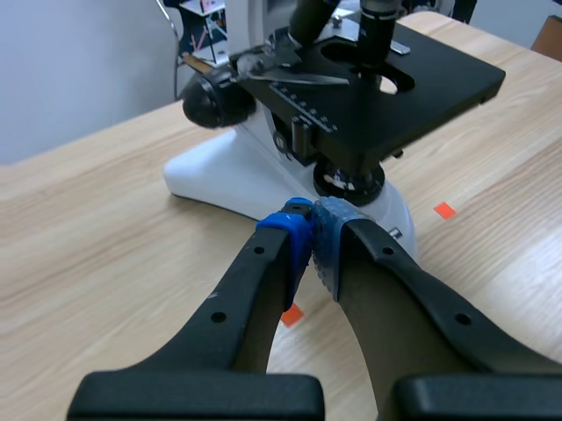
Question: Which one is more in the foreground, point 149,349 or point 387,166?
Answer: point 149,349

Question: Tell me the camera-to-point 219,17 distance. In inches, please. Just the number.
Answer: 46.4

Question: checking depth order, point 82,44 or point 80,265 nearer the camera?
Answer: point 80,265

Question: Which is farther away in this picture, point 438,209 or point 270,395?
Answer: point 438,209

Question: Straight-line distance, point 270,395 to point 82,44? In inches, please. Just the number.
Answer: 58.2

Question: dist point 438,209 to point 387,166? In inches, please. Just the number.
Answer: 3.3

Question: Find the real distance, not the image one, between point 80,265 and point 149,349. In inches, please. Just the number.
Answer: 5.2

